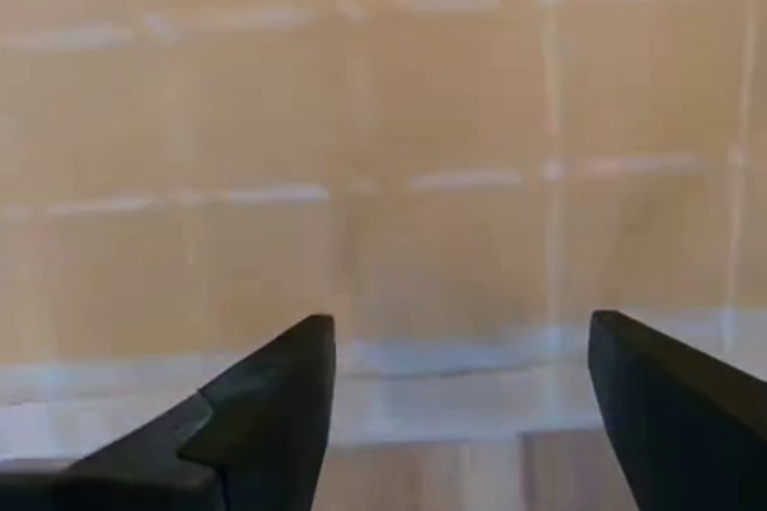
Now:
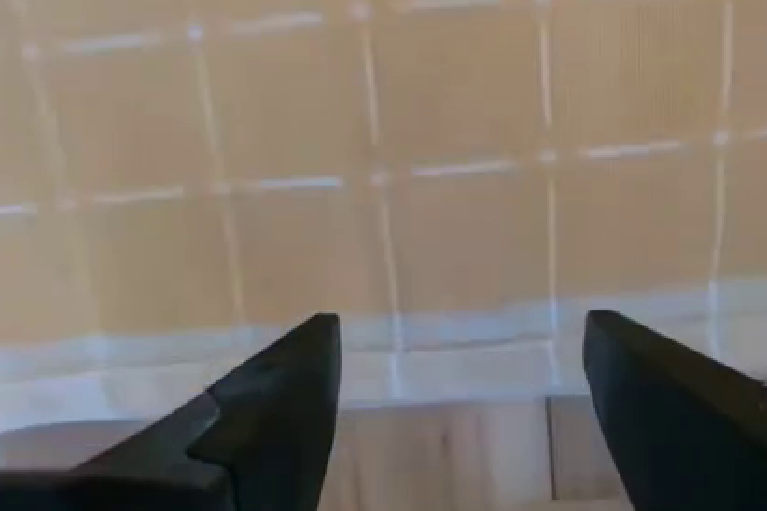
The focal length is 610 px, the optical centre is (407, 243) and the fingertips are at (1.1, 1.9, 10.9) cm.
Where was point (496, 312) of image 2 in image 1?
[488, 339]
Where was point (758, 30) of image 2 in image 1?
out of view
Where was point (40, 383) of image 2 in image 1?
out of view
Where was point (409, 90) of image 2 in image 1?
[399, 96]
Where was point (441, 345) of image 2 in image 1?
[425, 374]
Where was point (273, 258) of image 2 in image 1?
[241, 278]
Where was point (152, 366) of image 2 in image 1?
[104, 397]
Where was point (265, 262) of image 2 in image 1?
[232, 282]
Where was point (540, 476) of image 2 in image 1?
out of view
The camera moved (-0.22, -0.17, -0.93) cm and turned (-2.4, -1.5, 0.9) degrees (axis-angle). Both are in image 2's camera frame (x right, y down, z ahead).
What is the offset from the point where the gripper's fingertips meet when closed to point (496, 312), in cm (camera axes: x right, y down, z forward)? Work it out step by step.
In image 1: (488, 339)
Lens distortion: small
Corrected for the turn = (488, 339) rotated by (2.4, 1.5, -0.9) degrees = (505, 312)
Shift in x = 505 − 496 = 9 px, too small to triangulate
Depth by eye ≈ 13.2 cm
Right of the camera = (x − centre x) × depth ÷ focal length = (496 − 407) × 13.2 ÷ 610 = 1.9 cm
Down from the camera = (y − centre y) × depth ÷ focal length = (312 − 243) × 13.2 ÷ 610 = 1.5 cm
Offset = (right, down, depth) − fingertips = (1.9, 1.5, 13.2) − (1.1, 1.9, 10.9) = (0.8, -0.4, 2.3) cm
Between the fingers? no
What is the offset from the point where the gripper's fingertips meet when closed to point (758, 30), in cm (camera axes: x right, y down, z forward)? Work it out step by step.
In image 1: out of view, so can't triangulate
Depth by eye ≈ 11.5 cm
Right of the camera = (x − centre x) × depth ÷ focal length = (758 − 407) × 11.5 ÷ 610 = 6.6 cm
Down from the camera = (y − centre y) × depth ÷ focal length = (30 − 243) × 11.5 ÷ 610 = -4.0 cm
Offset = (right, down, depth) − fingertips = (6.6, -4.0, 11.5) − (1.1, 1.9, 10.9) = (5.5, -5.9, 0.6) cm
Between the fingers? no
